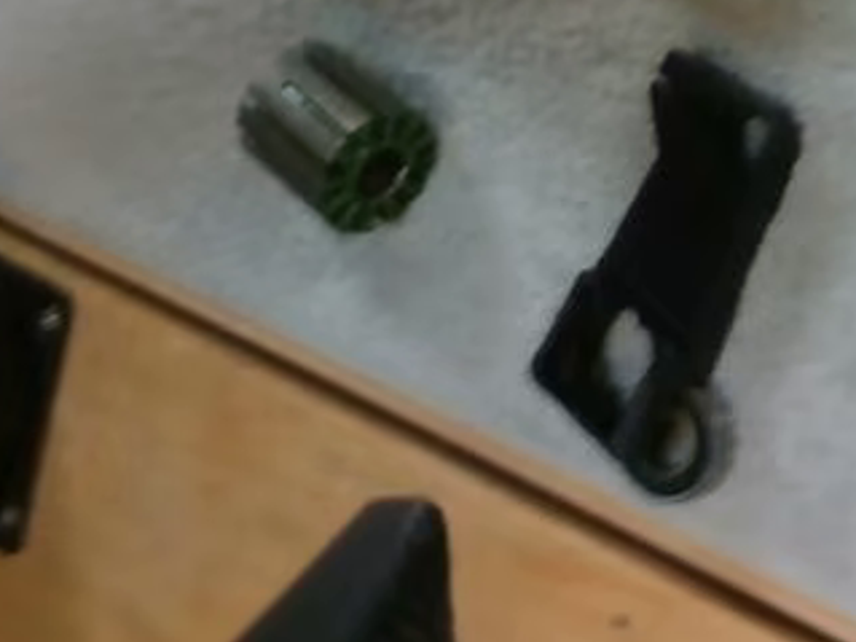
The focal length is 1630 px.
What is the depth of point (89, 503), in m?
0.543
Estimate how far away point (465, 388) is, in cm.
44.8
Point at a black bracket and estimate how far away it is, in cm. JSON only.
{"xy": [674, 269], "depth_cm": 39.5}
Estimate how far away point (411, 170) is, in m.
0.454
